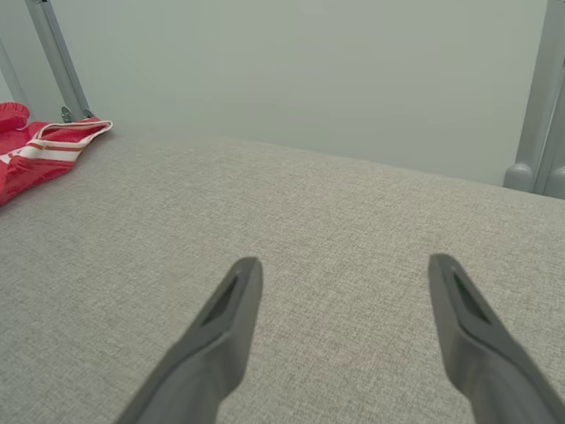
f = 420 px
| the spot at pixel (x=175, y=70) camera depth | 852 mm |
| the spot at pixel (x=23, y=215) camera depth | 359 mm |
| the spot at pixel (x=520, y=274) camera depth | 232 mm |
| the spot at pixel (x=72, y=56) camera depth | 989 mm |
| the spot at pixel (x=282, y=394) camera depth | 188 mm |
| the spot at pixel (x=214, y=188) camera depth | 367 mm |
